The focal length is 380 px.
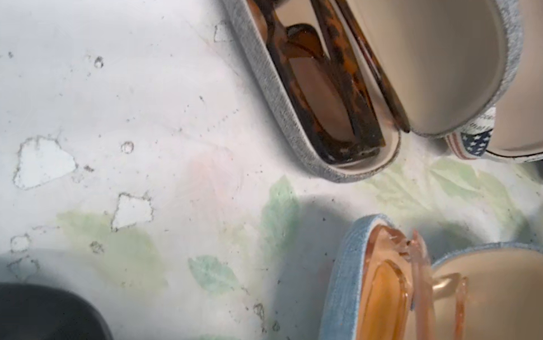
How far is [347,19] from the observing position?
172 mm

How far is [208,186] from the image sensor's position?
161 mm

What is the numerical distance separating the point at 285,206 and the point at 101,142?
80 mm

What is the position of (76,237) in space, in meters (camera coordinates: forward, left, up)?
(0.134, 0.072, -0.024)

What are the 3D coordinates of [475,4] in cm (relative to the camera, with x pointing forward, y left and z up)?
(14.7, -7.0, 5.2)

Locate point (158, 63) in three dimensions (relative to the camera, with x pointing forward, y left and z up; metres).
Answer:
(0.172, 0.049, 0.041)

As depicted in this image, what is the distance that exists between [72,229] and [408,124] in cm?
14.9

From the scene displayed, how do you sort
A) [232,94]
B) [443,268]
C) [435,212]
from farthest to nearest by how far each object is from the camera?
[435,212], [232,94], [443,268]

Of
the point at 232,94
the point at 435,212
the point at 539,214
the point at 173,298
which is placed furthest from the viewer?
the point at 539,214

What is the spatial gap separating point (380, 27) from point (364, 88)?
2.5cm

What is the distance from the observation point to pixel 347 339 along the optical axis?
0.113m

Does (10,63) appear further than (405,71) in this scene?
No

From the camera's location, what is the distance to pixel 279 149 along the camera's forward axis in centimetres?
18.0

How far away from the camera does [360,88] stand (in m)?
0.172

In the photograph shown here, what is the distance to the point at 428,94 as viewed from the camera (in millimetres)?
173

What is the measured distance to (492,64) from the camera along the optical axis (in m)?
0.148

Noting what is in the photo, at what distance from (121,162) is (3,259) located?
5.2 centimetres

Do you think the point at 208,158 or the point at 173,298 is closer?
the point at 173,298

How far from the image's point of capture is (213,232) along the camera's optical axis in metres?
0.154

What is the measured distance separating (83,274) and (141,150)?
51mm

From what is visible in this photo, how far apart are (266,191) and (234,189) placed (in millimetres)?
15

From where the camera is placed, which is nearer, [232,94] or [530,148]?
[232,94]

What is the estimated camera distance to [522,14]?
218 millimetres
